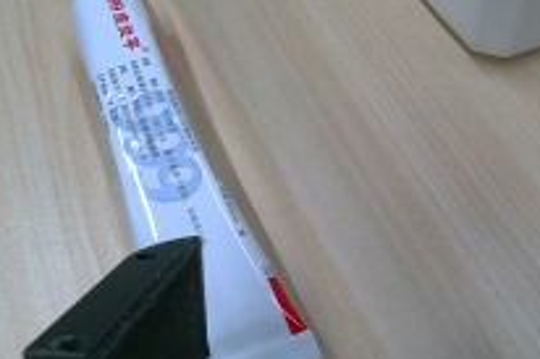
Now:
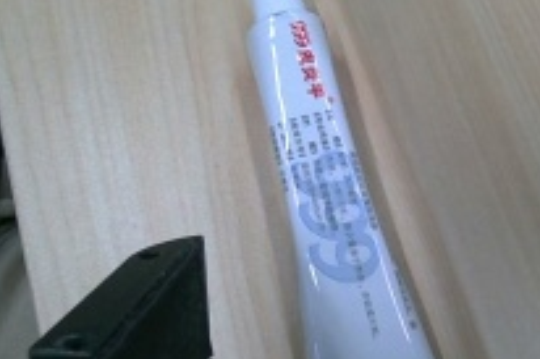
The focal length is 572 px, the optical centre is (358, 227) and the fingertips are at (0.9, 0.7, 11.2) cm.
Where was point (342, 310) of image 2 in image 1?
[169, 227]
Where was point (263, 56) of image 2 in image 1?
[81, 22]
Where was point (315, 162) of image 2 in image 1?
[133, 103]
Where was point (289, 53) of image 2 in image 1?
[105, 17]
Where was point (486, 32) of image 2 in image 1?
out of view
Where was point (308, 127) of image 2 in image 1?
[125, 74]
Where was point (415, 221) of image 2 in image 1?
[250, 156]
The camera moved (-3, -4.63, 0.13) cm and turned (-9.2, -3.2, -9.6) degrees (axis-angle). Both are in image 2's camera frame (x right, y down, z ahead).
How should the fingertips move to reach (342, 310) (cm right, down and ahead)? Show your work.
In image 1: (169, 227)
Lens distortion: small
With the camera's turn undone = (169, 227) rotated by (9.2, 3.2, 9.6) degrees = (211, 106)
Shift in y = 106 - 310 = -204 px
Pixels from centre = 106 - 227 = -121 px
Depth = (focal length * move down - pixels from centre * move ahead) / shift = (572 * (-4.63) - (-121) * 0.13) / (-204) = (-2648.36 - (-15.73)) / (-204) = -2632.63 / (-204) = 12.9 cm
Right of the camera = (x - centre x) * depth / focal length = (342 - 358) * 12.9 / 572 = -0.4 cm
Down from the camera = (y - centre y) * depth / focal length = (310 - 227) * 12.9 / 572 = 1.9 cm
From the fingertips = (right, down, depth) - fingertips = (-0.4, 1.9, 12.9) - (0.9, 0.7, 11.2) = (-1.3, 1.2, 1.7) cm
Between the fingers? maybe
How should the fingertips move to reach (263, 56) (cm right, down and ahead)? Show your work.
In image 1: (81, 22)
Lens distortion: small
With the camera's turn undone = (81, 22) rotated by (9.2, 3.2, 9.6) degrees = (147, -127)
Shift in y = -127 - 56 = -183 px
Pixels from centre = -127 - 227 = -354 px
Depth = (focal length * move down - pixels from centre * move ahead) / shift = (572 * (-4.63) - (-354) * 0.13) / (-183) = (-2648.36 - (-46.02)) / (-183) = -2602.34 / (-183) = 14.2 cm
Right of the camera = (x - centre x) * depth / focal length = (263 - 358) * 14.2 / 572 = -2.4 cm
Down from the camera = (y - centre y) * depth / focal length = (56 - 227) * 14.2 / 572 = -4.2 cm
From the fingertips = (right, down, depth) - fingertips = (-2.4, -4.2, 14.2) - (0.9, 0.7, 11.2) = (-3.3, -4.9, 3.0) cm
Between the fingers? no
